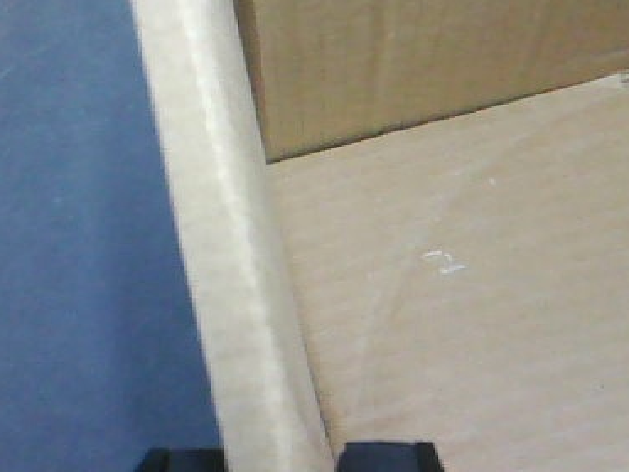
Measured from the camera, the carton at column 564, row 400 is 28.6 cm away.
Measured point to point, the carton at column 564, row 400 and pixel column 417, row 49 are 12.9 cm apart.
The distance from pixel column 366, row 169 to pixel column 98, row 361 is 22.4 cm.
